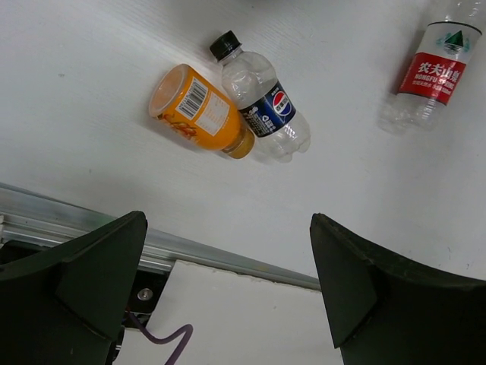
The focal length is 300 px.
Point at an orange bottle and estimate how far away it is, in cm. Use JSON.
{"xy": [186, 102], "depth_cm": 27.7}
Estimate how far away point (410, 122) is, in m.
0.433
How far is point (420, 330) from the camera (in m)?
0.061
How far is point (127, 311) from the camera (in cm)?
41.8
